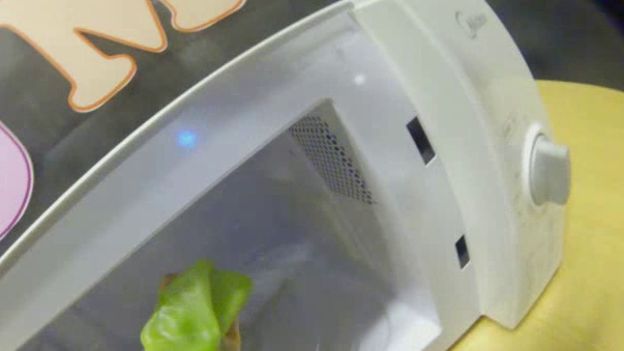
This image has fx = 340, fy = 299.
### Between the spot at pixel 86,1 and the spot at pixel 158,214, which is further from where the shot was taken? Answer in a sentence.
The spot at pixel 86,1 is further.

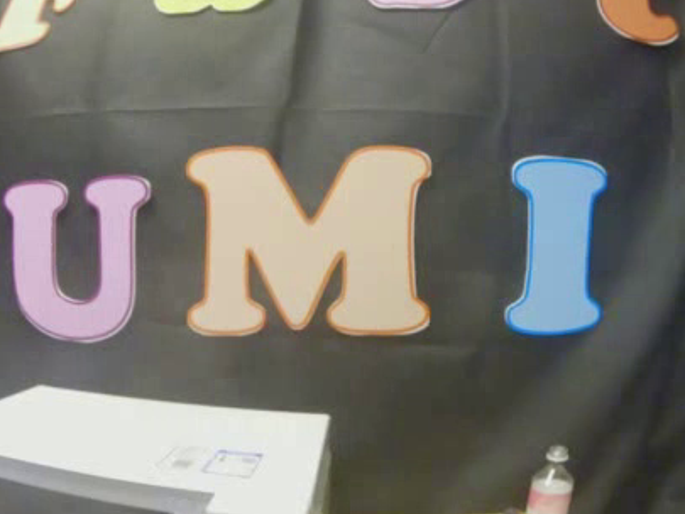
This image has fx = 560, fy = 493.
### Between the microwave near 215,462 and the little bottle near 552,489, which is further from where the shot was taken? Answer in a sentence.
The little bottle is further.

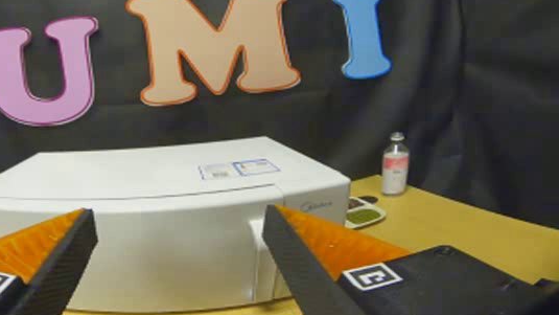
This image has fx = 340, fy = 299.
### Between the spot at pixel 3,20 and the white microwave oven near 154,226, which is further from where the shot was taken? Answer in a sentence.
The spot at pixel 3,20 is further.

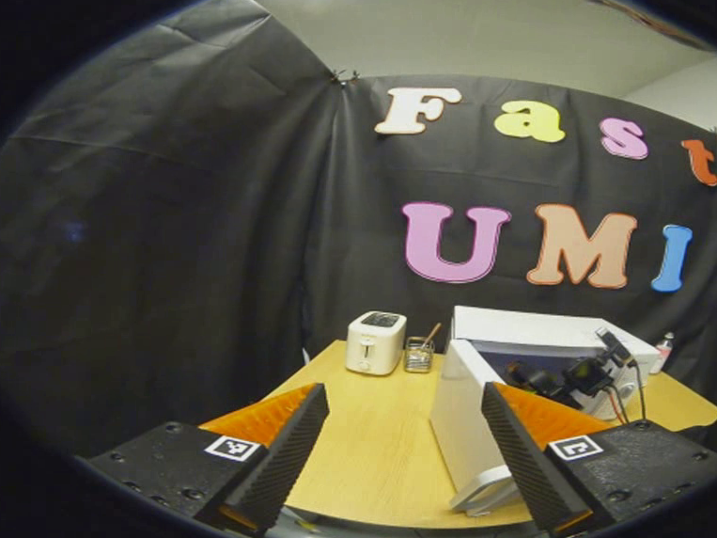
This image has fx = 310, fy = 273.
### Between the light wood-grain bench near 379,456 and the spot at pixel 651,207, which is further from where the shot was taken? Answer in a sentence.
The spot at pixel 651,207 is further.

